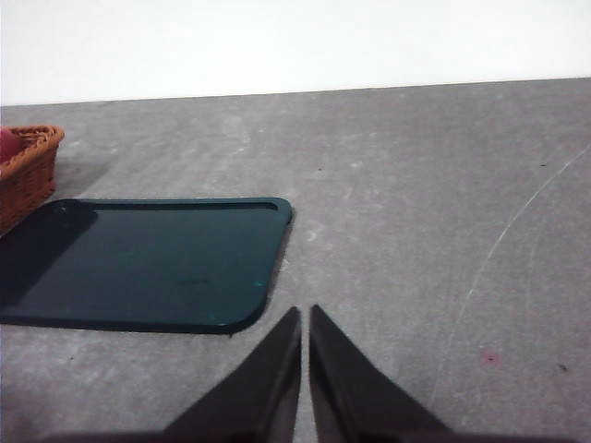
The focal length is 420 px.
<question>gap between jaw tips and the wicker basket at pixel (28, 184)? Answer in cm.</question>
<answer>42.0 centimetres</answer>
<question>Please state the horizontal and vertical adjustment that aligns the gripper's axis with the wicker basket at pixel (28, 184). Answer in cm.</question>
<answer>left: 28.1 centimetres, down: 4.8 centimetres</answer>
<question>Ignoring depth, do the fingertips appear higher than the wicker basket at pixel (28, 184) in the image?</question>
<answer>no</answer>
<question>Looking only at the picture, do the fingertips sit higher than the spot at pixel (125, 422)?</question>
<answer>yes</answer>
